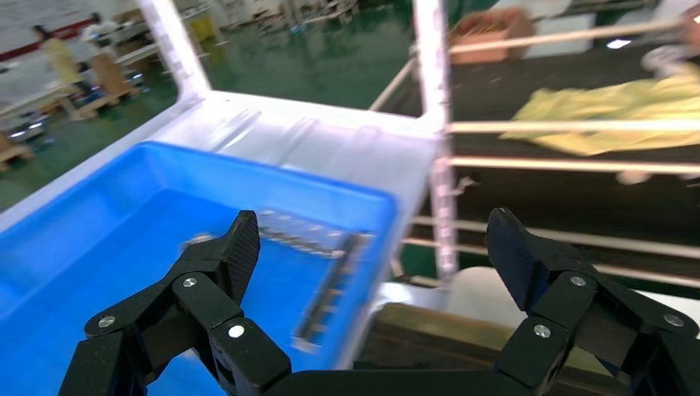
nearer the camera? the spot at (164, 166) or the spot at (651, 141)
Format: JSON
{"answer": "spot at (164, 166)"}
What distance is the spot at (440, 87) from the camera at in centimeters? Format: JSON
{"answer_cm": 48.7}
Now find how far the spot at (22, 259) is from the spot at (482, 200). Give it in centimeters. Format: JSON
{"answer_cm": 129.5}
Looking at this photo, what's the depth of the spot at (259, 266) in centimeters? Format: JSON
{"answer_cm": 37.8}
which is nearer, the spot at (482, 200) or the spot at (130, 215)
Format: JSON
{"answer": "spot at (130, 215)"}
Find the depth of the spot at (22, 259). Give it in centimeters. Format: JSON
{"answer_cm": 35.9}
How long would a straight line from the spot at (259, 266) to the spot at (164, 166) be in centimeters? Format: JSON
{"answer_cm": 21.7}
